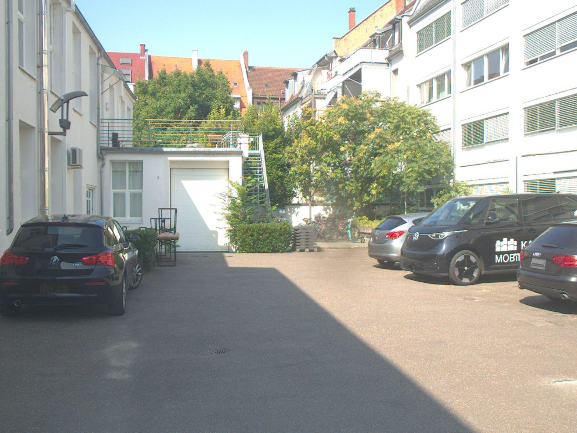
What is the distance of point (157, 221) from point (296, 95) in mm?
37503

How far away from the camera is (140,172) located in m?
24.5

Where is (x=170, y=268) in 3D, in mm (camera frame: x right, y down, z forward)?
(-3243, 1349, 16194)

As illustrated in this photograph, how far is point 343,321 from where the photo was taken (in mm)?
8685

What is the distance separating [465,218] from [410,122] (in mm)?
18929

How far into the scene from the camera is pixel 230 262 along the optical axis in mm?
18296

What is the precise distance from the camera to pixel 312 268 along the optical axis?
16.7 meters

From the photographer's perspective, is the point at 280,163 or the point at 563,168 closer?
the point at 563,168

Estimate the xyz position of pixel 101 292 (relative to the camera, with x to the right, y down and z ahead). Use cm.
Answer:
(-259, 99, 812)

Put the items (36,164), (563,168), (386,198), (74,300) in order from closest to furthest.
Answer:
(74,300) < (36,164) < (563,168) < (386,198)

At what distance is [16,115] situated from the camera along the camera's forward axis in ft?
43.6

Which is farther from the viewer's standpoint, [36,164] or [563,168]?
[563,168]

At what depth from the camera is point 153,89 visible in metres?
56.3

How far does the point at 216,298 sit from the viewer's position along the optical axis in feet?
35.3

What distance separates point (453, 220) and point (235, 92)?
58264 mm

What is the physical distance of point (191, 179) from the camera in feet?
81.3

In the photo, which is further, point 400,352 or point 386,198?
point 386,198

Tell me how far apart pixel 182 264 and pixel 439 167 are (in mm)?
16060

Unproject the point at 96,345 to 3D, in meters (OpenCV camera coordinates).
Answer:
(-2.35, 1.50, 7.18)

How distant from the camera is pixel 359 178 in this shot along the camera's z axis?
31893 mm

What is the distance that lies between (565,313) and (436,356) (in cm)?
397

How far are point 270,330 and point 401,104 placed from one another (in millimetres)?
26356

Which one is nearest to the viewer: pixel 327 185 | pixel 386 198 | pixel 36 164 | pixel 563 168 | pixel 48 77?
pixel 36 164
